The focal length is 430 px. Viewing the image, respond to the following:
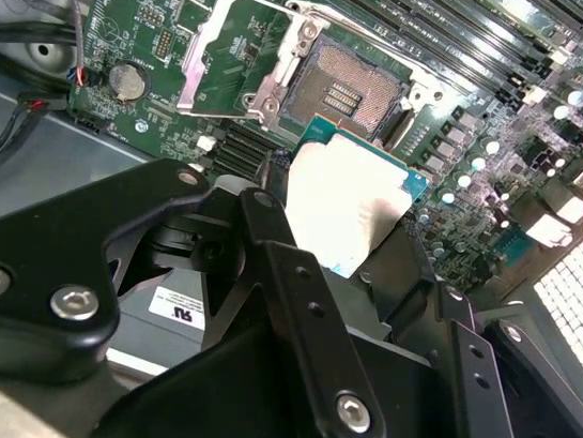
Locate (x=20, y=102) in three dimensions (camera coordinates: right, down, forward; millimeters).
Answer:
(-153, -66, 244)

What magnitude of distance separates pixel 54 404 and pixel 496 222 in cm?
28.7

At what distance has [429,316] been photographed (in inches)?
4.51

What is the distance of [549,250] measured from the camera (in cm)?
26.7

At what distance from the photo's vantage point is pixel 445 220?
288 mm

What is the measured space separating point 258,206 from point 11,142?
0.172m

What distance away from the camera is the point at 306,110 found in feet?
0.818

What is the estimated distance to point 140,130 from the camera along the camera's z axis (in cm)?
26.4

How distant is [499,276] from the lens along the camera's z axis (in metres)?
0.285

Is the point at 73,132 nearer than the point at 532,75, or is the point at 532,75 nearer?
the point at 532,75

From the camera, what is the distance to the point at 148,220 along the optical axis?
0.090m

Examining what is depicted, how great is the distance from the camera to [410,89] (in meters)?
0.241

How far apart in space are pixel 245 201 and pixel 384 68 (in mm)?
161

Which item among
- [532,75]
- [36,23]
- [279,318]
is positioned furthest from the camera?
[36,23]

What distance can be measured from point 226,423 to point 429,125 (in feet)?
0.754

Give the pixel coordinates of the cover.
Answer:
(282, 71)

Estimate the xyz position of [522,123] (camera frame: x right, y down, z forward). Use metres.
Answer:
(0.138, -0.057, 0.248)

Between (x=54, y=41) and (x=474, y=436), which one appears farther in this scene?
(x=54, y=41)
